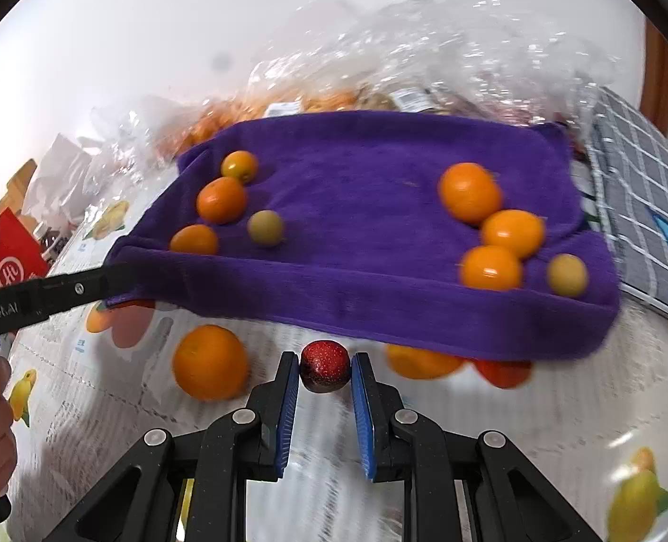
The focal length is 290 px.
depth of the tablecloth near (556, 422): 10cm
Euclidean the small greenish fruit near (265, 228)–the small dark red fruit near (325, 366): 11cm
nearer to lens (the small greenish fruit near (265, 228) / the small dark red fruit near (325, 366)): the small dark red fruit
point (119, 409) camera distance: 13cm
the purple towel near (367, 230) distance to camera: 19cm
